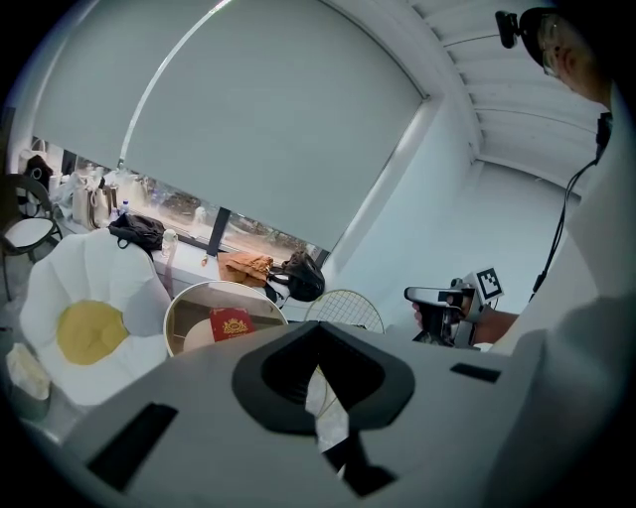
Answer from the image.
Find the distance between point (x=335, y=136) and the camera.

~867 mm

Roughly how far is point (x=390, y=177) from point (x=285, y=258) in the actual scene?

~1196 mm

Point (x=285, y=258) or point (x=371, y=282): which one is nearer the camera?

point (x=371, y=282)

